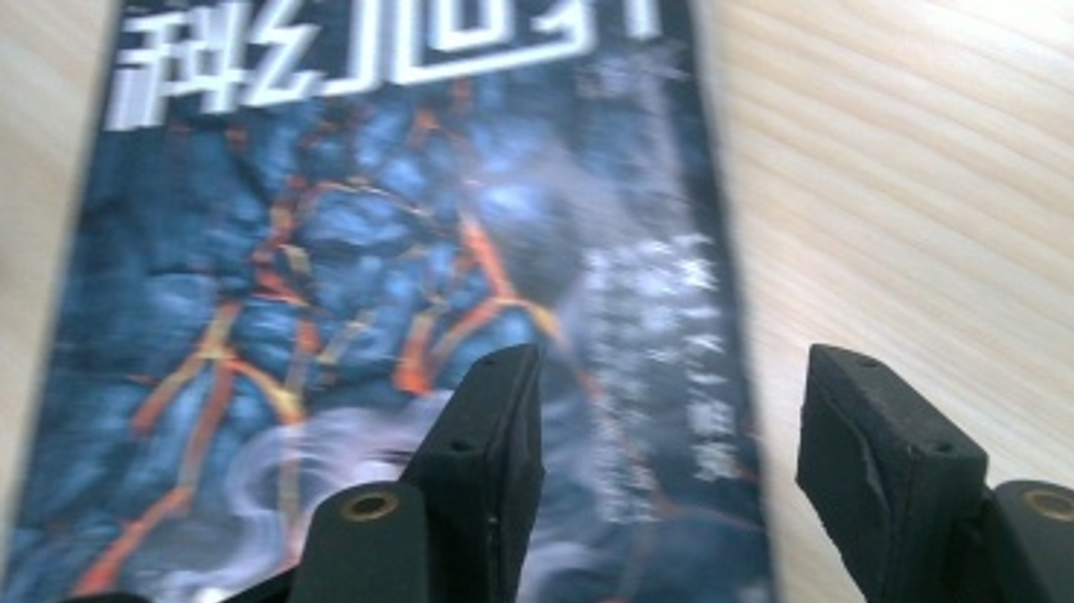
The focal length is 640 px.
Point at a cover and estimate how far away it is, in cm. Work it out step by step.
Position in the image: (362, 292)
Edge pixels: (50, 349), (743, 349)
Apparent size = 743 - 50 = 693 px
Actual size ≈ 18.9 cm
Distance = focal length × actual size / apparent size = 640 × 18.9 / 693 = 17.5 cm
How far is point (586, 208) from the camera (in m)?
0.17
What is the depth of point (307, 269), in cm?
16.9
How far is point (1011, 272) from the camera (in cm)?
15.3
